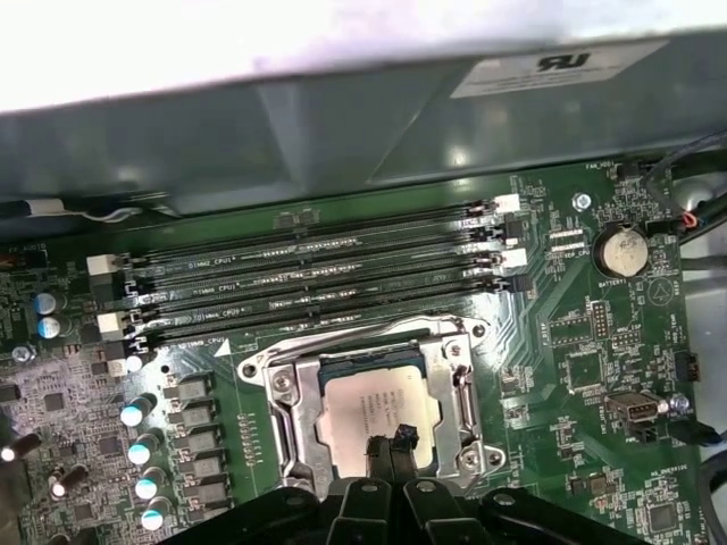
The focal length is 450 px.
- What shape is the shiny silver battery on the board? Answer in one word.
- Round
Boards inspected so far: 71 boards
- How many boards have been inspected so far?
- So far, 71 boards have been inspected.
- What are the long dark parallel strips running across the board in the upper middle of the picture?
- They are empty memory module slots.
- Can you estimate how far the cpu at (377, 412) is from the round coin battery at (624, 253)?
- 122mm
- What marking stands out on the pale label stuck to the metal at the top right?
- A bold, backwards-looking RU logo
